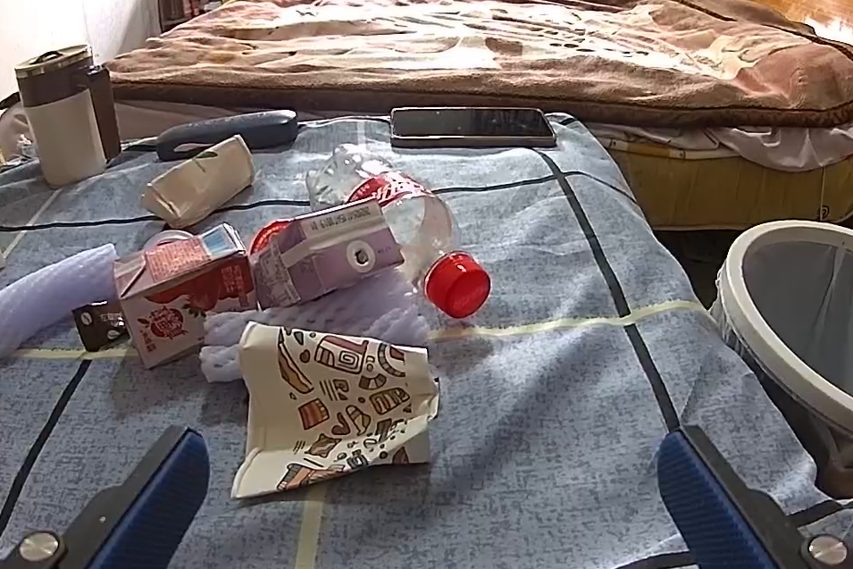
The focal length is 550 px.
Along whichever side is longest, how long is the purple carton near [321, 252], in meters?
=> about 0.074 m
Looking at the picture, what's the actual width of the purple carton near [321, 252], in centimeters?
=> about 3.8 cm
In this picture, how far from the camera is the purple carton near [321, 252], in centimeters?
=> about 25.1 cm
